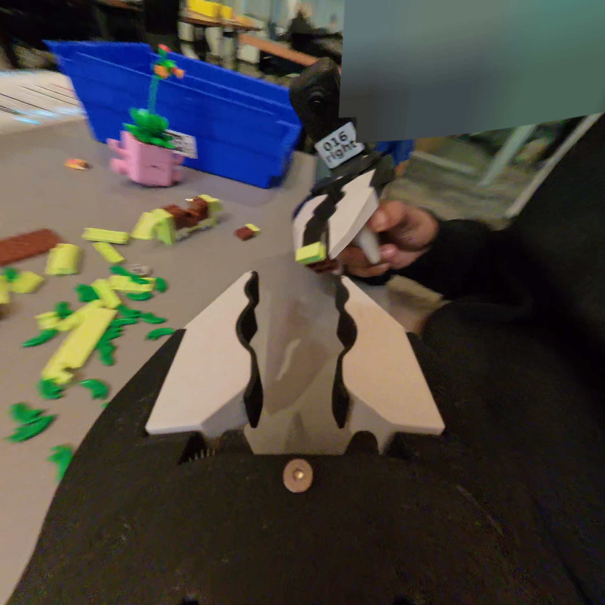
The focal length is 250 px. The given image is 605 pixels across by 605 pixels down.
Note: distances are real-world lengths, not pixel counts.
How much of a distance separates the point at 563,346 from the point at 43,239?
42.1 centimetres

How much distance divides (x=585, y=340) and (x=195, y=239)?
331mm

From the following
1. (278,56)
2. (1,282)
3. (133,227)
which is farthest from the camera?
(278,56)

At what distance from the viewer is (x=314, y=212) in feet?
0.664

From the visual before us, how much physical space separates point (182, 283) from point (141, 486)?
20.8cm

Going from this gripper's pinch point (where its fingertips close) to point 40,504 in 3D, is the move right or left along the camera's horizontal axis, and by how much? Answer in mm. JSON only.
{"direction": "left", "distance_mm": 128}

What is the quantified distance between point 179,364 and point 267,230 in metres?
0.271

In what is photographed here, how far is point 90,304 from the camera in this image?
197 mm

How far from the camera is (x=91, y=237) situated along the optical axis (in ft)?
0.790

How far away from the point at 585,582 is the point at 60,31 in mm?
2936

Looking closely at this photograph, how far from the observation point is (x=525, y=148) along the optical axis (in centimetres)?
403.3

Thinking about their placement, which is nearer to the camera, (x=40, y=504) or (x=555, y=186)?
(x=40, y=504)

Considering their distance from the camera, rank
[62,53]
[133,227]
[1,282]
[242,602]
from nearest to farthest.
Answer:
[242,602] → [1,282] → [133,227] → [62,53]

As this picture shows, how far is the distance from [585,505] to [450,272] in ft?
0.731

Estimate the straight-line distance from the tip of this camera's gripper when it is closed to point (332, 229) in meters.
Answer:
0.036

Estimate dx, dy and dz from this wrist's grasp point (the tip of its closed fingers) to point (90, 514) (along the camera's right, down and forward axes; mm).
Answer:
(-40, 54, -105)

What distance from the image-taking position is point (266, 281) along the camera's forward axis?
0.863 ft

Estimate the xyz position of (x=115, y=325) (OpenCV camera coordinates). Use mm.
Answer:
(-141, 17, 191)

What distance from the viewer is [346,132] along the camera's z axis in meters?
0.237

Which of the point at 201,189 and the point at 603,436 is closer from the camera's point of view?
the point at 603,436

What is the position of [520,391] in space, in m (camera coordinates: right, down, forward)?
(0.141, 0.058, 0.164)

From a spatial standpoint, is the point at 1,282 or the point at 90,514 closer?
the point at 90,514

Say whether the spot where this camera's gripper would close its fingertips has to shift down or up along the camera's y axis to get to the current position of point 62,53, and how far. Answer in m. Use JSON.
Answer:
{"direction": "up", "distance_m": 0.290}

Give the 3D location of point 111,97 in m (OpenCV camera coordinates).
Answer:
(-0.249, -0.268, 0.331)

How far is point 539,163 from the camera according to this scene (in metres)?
4.025

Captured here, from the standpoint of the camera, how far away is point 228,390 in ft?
0.233

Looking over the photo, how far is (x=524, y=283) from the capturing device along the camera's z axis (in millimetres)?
210
